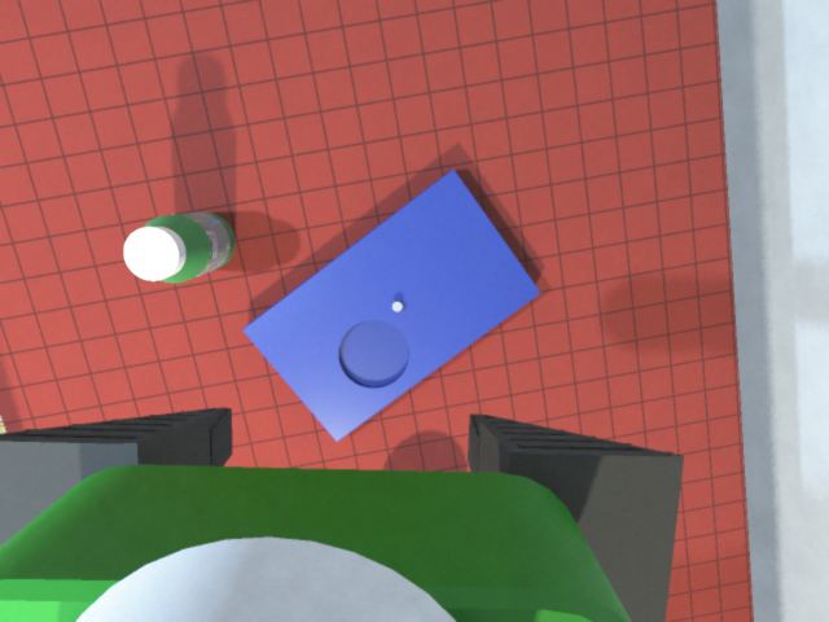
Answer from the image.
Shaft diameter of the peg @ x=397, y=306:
0.3 in
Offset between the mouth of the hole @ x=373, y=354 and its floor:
0.2 in
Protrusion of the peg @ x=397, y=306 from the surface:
0.3 in
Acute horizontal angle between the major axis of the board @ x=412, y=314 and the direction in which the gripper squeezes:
39 degrees
